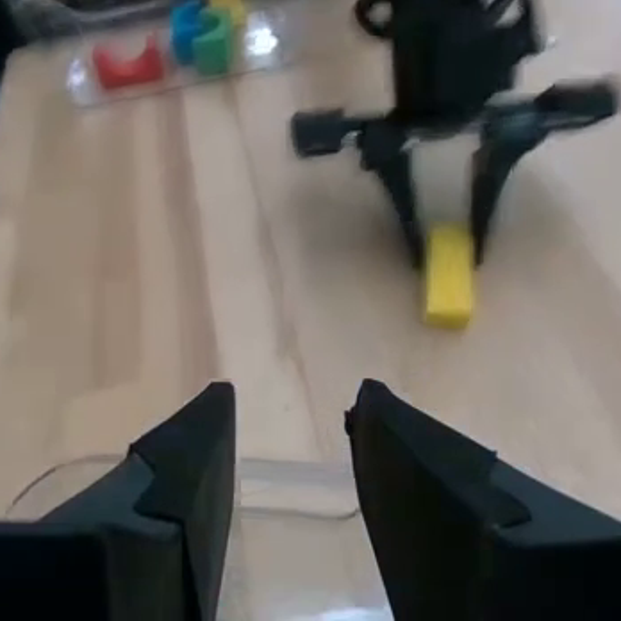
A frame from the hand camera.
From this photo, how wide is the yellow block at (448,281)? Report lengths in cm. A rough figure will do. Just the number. 3
